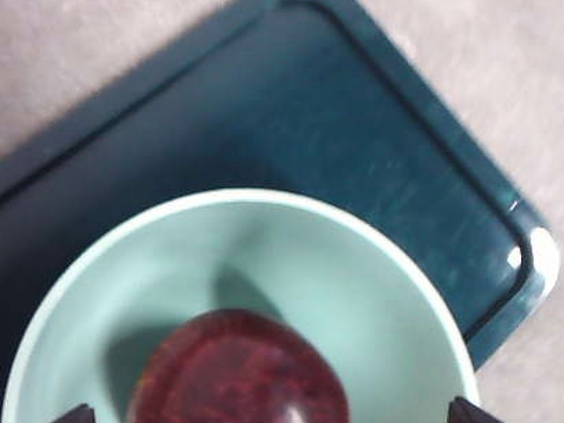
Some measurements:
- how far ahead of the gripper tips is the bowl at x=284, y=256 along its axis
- 3.2in
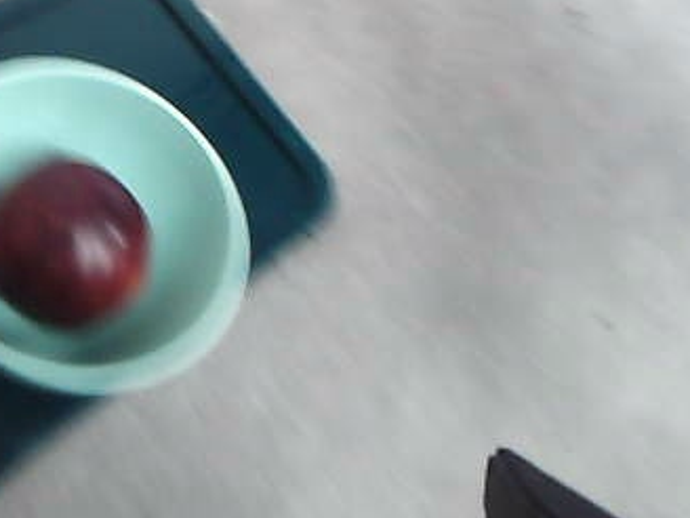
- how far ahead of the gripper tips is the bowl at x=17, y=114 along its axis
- 10.2in
